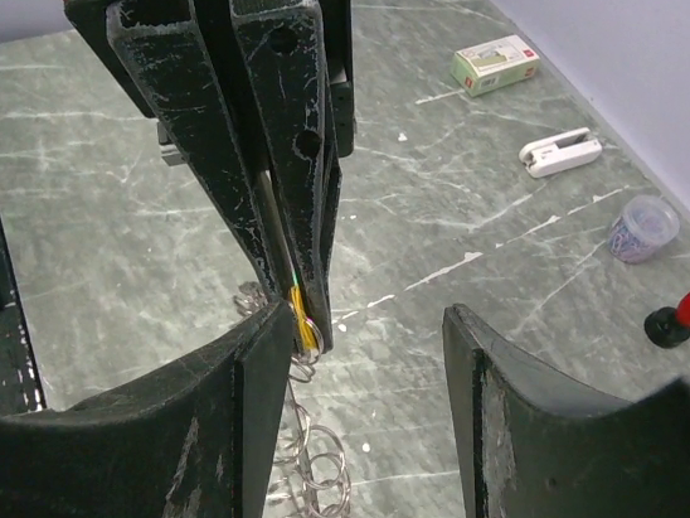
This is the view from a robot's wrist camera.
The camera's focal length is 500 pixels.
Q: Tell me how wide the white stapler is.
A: 0.042 m
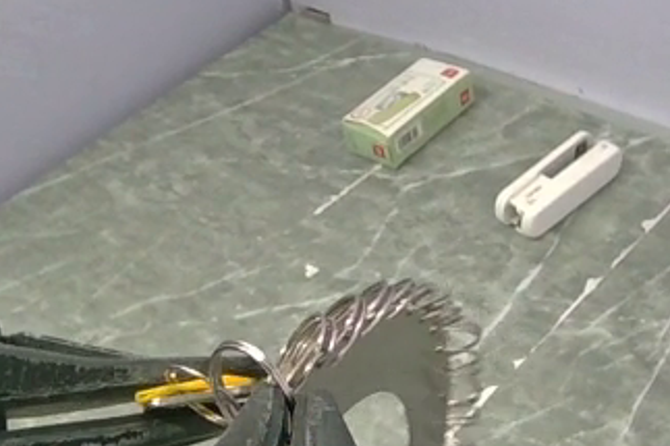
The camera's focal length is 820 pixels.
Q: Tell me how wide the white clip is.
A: 0.045 m
